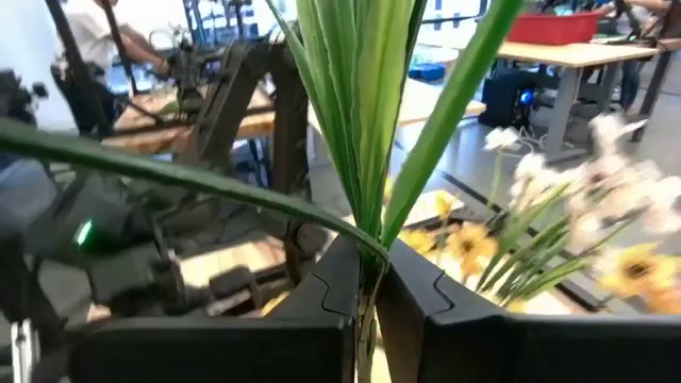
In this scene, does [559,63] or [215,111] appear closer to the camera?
[215,111]

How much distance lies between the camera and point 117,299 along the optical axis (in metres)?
0.299

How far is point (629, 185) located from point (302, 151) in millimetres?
367

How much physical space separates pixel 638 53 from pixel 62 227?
3.003 m

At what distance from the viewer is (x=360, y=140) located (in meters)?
0.092

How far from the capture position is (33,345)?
0.432 metres

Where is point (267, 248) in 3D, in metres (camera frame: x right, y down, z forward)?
(-0.141, 0.118, 0.692)

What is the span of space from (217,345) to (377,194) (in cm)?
6.7

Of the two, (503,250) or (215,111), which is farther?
(215,111)

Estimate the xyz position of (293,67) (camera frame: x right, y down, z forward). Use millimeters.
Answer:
(-57, -154, 437)

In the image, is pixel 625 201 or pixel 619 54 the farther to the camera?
pixel 619 54

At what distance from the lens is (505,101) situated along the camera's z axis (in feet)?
10.540

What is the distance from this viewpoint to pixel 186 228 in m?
0.363

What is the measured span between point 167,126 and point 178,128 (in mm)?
71

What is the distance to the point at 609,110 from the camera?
2748 mm

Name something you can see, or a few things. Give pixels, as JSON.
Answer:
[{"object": "thin green stalk", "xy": [366, 293]}]

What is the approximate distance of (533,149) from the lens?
9.429 ft

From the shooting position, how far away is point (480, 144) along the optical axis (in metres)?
3.184
